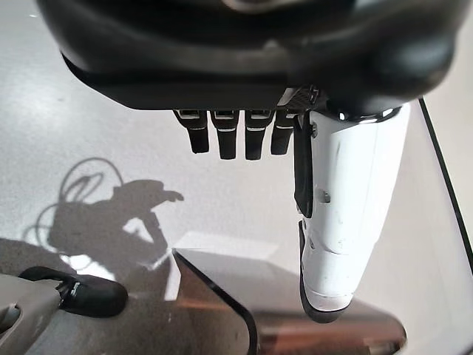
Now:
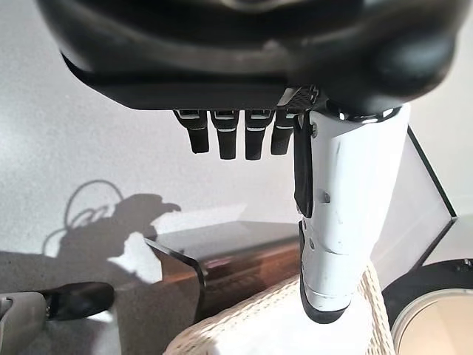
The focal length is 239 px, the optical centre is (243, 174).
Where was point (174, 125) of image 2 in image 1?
hidden
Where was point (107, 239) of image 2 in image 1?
[138, 239]
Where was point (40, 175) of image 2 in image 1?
[100, 157]
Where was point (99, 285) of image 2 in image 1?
[116, 285]
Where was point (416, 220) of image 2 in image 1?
[451, 320]
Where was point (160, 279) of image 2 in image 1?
[174, 298]
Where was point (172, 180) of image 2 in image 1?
[216, 199]
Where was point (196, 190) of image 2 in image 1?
[235, 215]
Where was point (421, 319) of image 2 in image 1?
out of view
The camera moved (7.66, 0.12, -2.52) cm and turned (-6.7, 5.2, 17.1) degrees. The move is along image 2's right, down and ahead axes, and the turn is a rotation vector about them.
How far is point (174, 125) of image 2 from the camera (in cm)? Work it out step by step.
Match in image 1: hidden, so can't triangulate
Depth ≈ 71.9 cm
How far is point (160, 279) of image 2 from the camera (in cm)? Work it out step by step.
Match in image 1: (174, 298)
Lens distortion: small
Without the rotation = (174, 298) rotated by (6.7, -5.2, -17.1) degrees = (189, 284)
Shift in x = 189 - 160 = 29 px
Pixels from centre = 189 - 243 = -54 px
Depth = (focal length · move right - pixels from centre · move ahead) / shift = (239 · 7.66 - (-54) · (-2.52)) / 29 = (1830.74 - 136.08) / 29 = 1694.66 / 29 = 58.4 cm
